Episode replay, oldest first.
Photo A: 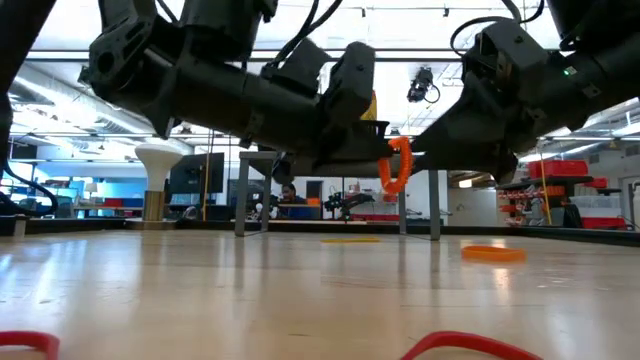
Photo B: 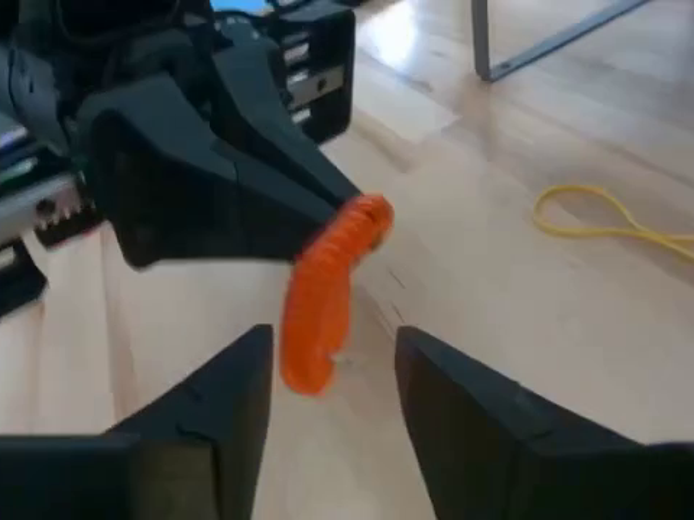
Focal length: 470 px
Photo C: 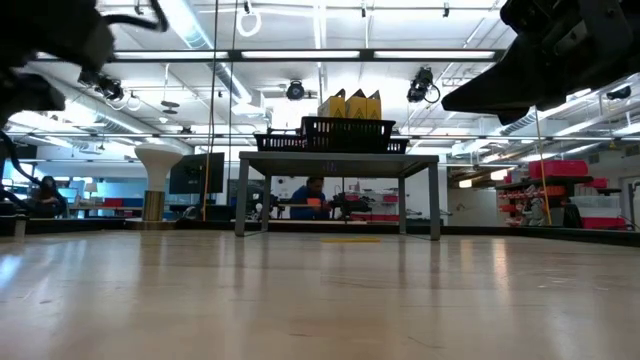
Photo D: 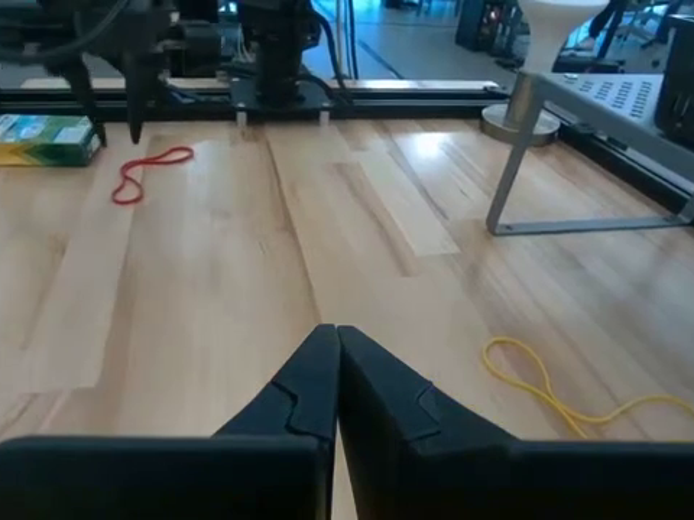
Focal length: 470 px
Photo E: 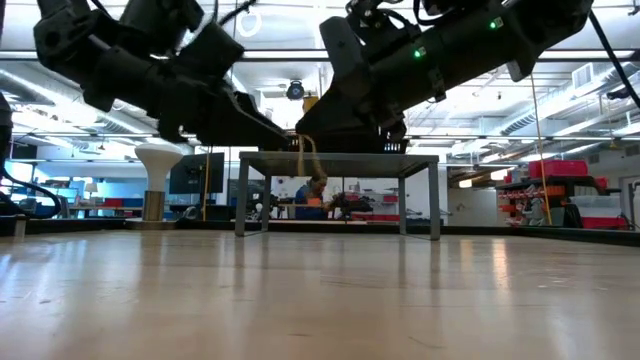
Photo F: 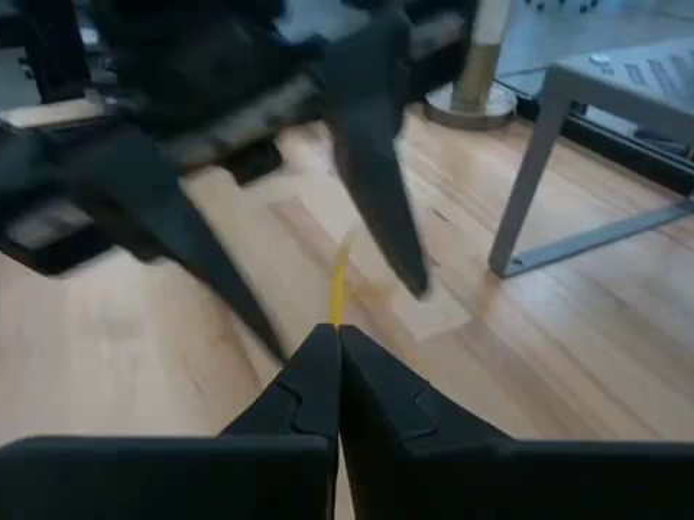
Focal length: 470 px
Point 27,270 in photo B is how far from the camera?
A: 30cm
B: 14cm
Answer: B: 14cm
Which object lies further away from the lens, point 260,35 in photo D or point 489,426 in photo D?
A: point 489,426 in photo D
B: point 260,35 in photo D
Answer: B: point 260,35 in photo D
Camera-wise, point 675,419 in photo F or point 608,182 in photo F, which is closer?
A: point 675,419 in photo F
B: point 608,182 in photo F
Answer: A: point 675,419 in photo F
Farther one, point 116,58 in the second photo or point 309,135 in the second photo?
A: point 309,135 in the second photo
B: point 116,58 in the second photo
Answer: A: point 309,135 in the second photo
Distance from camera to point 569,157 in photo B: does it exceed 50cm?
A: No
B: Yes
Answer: A: No
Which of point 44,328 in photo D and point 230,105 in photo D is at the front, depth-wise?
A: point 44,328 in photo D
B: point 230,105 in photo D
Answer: A: point 44,328 in photo D
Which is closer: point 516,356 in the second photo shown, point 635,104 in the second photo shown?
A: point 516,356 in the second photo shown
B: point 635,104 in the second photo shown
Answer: A: point 516,356 in the second photo shown
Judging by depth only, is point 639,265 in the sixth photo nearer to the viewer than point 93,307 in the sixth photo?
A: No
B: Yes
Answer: A: No
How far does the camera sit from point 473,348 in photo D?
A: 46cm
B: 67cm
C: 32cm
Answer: C: 32cm
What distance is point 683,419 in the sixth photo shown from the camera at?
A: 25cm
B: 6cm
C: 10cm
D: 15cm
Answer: A: 25cm
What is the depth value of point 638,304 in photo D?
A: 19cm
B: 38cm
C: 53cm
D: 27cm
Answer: B: 38cm
